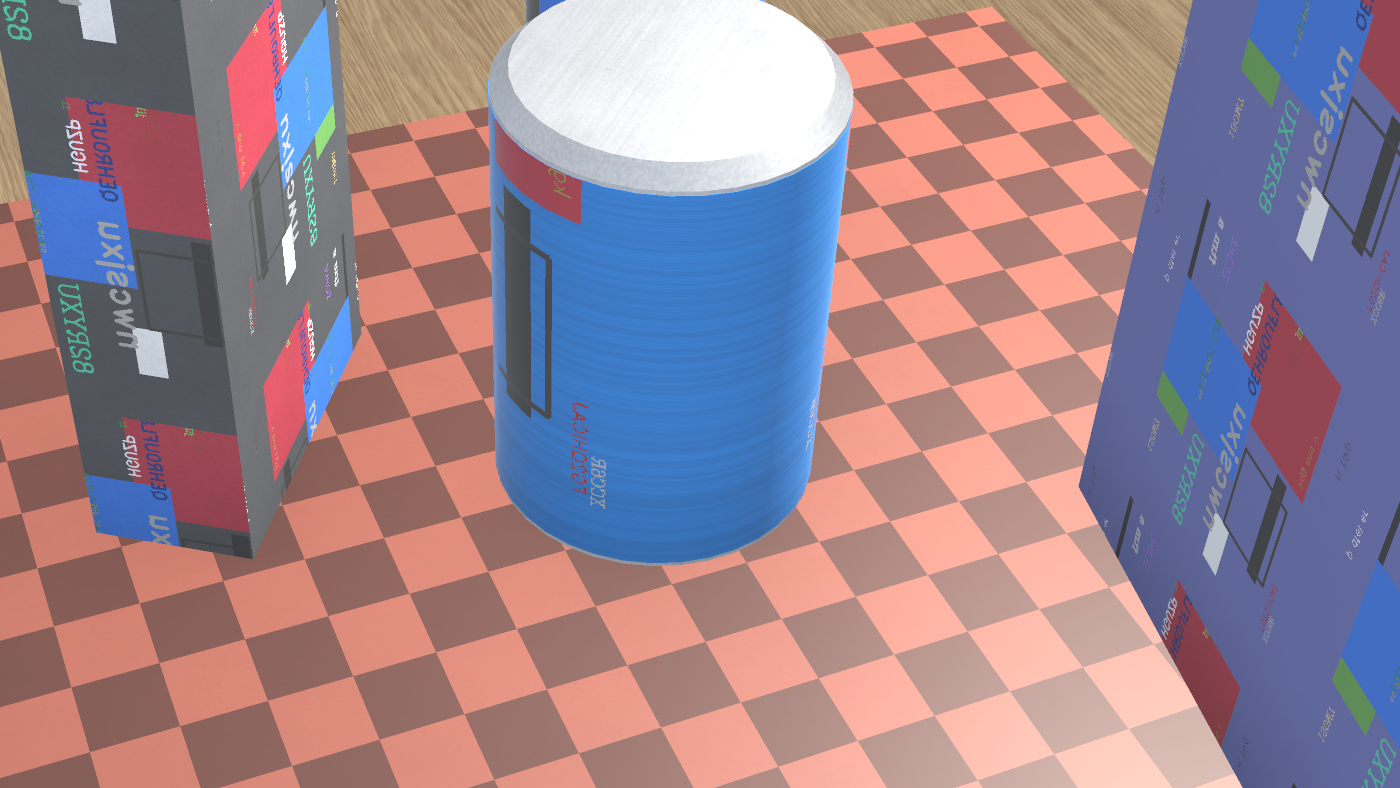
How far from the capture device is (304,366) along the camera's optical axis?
480 mm

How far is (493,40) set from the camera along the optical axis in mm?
2202

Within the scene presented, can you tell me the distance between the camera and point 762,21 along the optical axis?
0.44 meters

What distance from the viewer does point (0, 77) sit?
210.5 centimetres

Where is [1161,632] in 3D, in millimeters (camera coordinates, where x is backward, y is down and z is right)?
(-460, 52, 101)

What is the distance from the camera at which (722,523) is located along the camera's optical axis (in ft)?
1.51

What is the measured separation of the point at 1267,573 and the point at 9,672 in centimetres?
25.7

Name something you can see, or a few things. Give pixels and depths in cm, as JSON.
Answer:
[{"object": "can", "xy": [662, 270], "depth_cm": 41.0}]

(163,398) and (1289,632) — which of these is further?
(163,398)

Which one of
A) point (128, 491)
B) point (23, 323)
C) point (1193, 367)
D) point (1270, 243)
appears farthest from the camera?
point (23, 323)

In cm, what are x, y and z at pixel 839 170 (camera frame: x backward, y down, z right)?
(-42.2, -4.5, 2.8)

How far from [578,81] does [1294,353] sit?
0.15 m

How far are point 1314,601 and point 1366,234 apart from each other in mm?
74

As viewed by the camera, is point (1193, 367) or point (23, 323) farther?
point (23, 323)

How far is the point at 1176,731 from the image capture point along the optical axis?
1.449 feet

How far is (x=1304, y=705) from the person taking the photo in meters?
0.40

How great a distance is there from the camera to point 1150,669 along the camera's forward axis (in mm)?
454

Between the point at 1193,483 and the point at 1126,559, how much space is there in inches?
1.70
